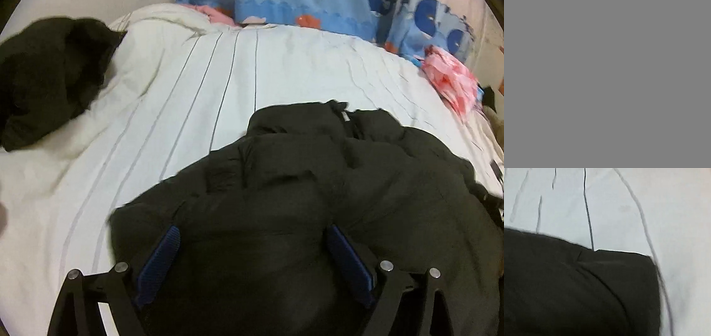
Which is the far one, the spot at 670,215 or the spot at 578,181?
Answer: the spot at 578,181
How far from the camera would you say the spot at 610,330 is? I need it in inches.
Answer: 4.5 inches
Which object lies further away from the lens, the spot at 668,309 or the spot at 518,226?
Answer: the spot at 518,226
